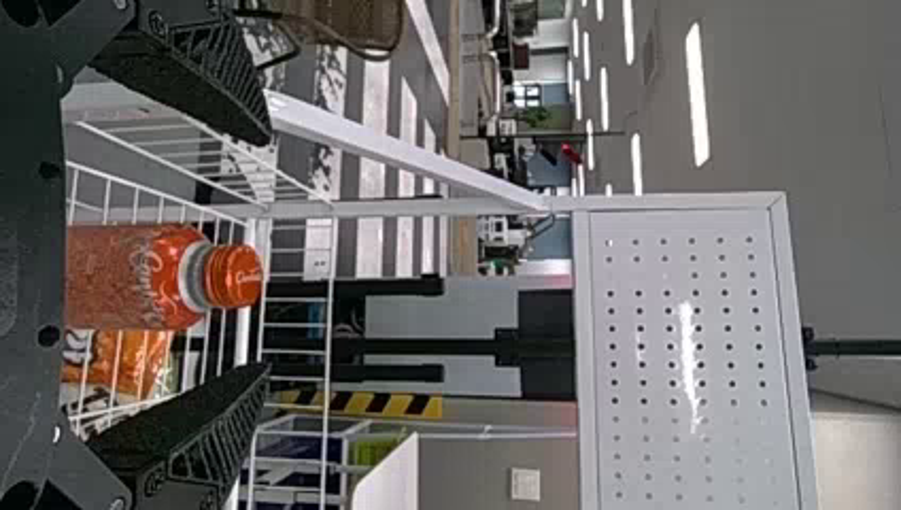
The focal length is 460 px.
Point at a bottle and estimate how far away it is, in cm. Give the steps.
Position in the image: (151, 275)
Endpoints: (164, 226), (164, 328)
Span in pixels = 328 - 226 = 102 px
Physical span ~ 5.8 cm
Depth = focal length * physical span / span in pixels = 460 * 5.8 / 102 = 26.2 cm
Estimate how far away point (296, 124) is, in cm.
25.5
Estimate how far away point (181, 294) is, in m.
0.251
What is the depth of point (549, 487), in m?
1.924
